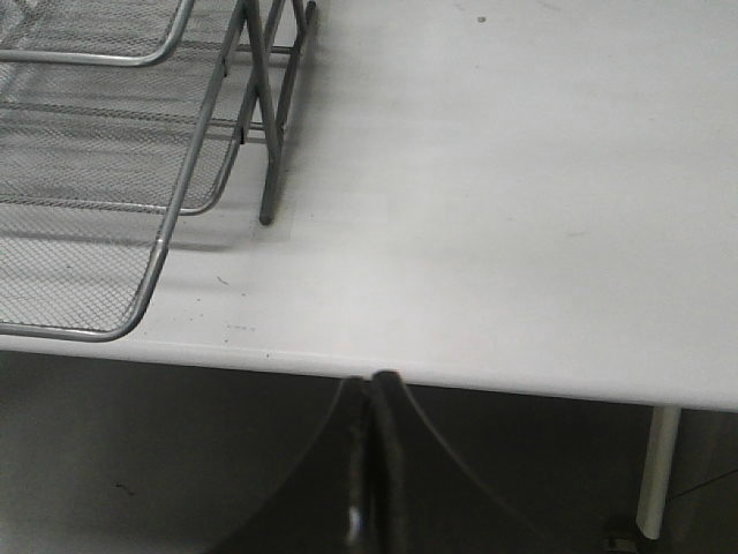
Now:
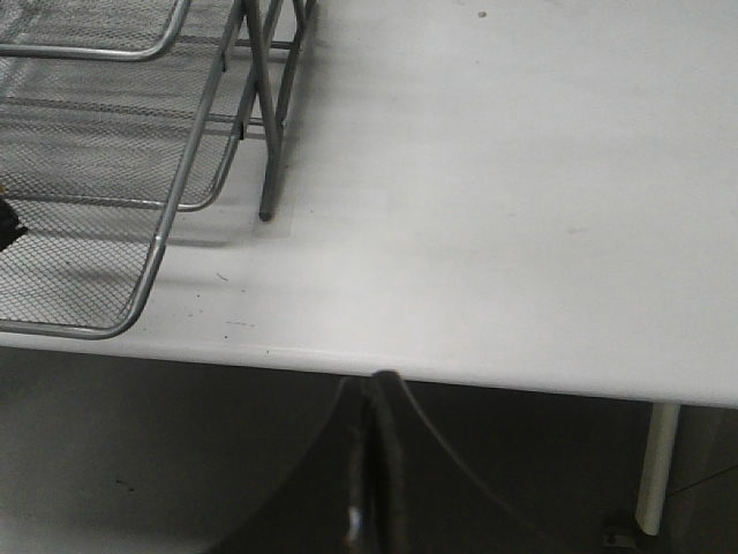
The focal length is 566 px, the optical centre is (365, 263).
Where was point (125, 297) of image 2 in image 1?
[127, 299]
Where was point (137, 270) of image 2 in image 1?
[139, 273]
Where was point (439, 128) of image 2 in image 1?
[439, 133]
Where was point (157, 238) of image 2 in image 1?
[159, 241]
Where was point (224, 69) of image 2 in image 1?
[225, 74]
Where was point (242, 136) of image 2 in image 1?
[243, 141]
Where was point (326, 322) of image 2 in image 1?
[327, 326]
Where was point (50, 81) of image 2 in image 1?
[51, 86]
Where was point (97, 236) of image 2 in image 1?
[99, 239]
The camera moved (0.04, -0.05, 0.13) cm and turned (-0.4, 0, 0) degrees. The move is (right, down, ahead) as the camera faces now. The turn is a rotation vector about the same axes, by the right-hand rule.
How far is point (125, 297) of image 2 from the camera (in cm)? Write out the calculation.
In image 1: (127, 299)
Lens distortion: small
Without the rotation = (127, 299) rotated by (0.4, 0, 0) degrees = (127, 295)
Shift in x = 127 - 125 = 2 px, too small to triangulate
Depth ≈ 41.7 cm
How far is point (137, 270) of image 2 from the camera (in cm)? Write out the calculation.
In image 1: (139, 273)
Lens distortion: small
Without the rotation = (139, 273) rotated by (0.4, 0, 0) degrees = (139, 269)
Shift in x = 139 - 137 = 2 px, too small to triangulate
Depth ≈ 42.9 cm
